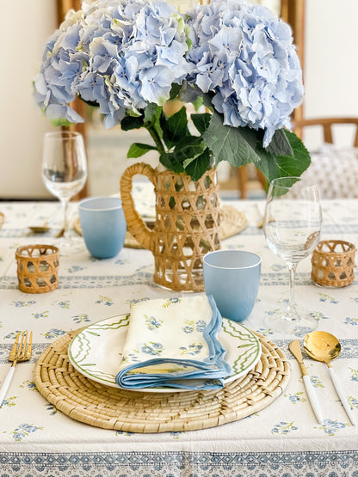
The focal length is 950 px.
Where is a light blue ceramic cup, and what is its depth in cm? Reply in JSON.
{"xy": [232, 281], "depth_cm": 145.0}
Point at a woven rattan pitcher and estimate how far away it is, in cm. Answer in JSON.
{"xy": [175, 224], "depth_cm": 157.5}
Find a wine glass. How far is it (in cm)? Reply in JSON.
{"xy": [291, 242], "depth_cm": 143.2}
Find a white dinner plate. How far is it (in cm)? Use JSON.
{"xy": [111, 343], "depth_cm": 135.3}
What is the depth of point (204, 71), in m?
1.409
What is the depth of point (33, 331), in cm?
145.7
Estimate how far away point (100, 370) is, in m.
1.274
